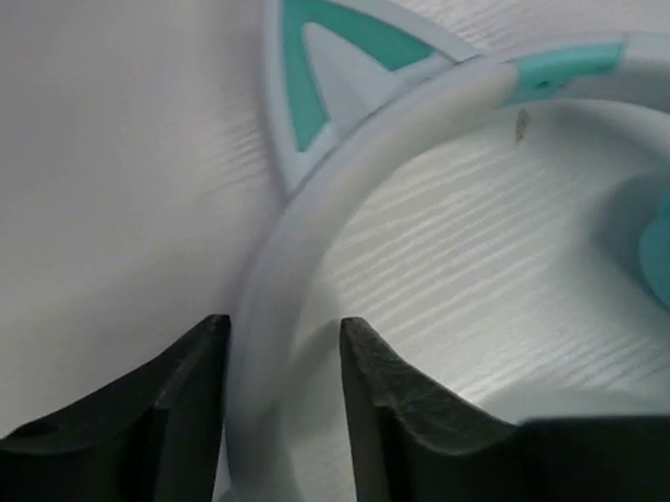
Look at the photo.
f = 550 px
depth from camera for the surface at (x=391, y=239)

That's 0.152 m.

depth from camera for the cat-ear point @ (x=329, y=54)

That's 0.131 m.

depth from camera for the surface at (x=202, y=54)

That's 0.141 m.

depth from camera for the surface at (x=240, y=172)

That's 0.145 m.

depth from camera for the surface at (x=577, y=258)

That's 0.160 m.

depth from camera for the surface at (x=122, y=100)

That's 0.139 m.

